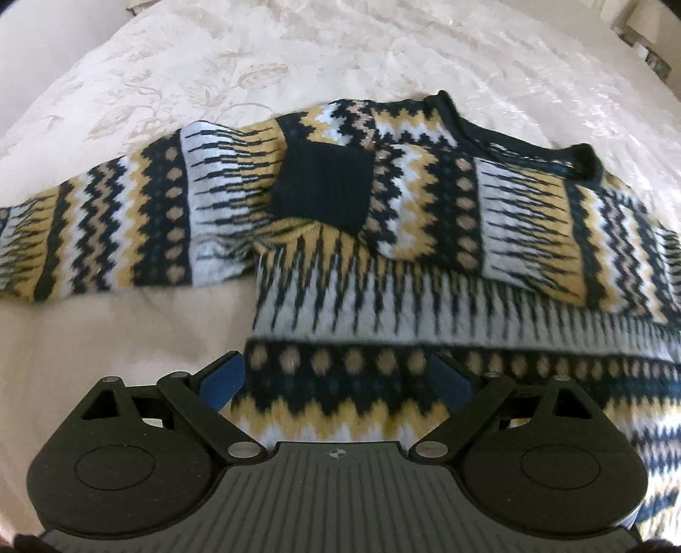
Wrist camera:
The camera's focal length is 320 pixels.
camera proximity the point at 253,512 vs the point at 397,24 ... The point at 253,512
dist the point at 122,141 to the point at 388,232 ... 0.251 metres
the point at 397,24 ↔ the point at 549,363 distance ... 0.444 metres
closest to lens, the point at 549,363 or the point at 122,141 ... The point at 549,363
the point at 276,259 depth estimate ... 0.179 metres
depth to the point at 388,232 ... 0.187 metres
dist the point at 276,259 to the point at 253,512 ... 0.147 metres
